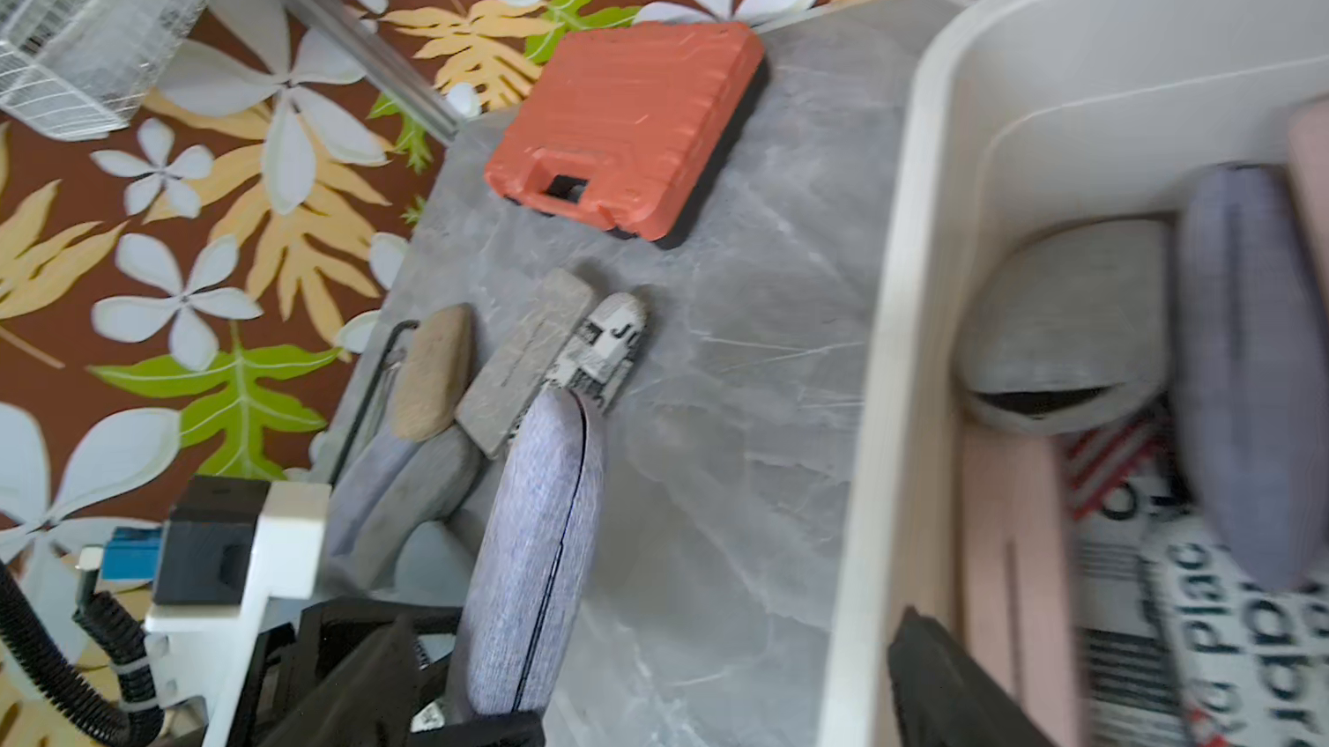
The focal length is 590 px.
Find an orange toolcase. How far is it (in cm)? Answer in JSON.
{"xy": [612, 143], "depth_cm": 52.6}
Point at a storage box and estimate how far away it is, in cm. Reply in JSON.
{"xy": [1129, 70], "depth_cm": 22.2}
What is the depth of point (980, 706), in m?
0.077
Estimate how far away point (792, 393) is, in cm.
39.7
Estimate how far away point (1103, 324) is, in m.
0.184
